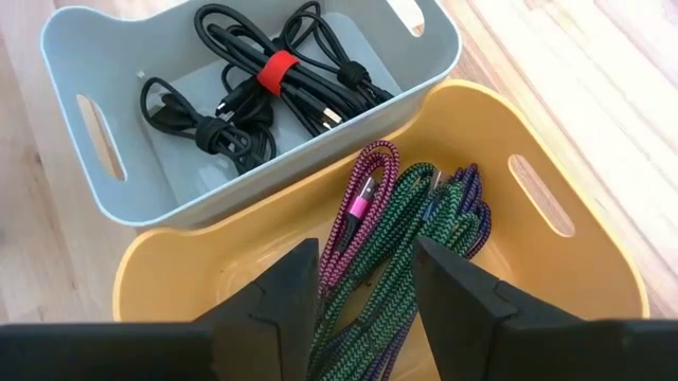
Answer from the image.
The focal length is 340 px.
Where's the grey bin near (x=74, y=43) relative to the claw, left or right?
left
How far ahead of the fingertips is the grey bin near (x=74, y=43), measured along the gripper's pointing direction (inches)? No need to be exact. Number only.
4
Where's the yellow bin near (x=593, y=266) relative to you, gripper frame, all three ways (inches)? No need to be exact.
4 right, 1 down, 2 forward
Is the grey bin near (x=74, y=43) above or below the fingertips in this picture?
above
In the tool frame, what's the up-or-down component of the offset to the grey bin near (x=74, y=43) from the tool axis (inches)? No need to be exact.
3 up
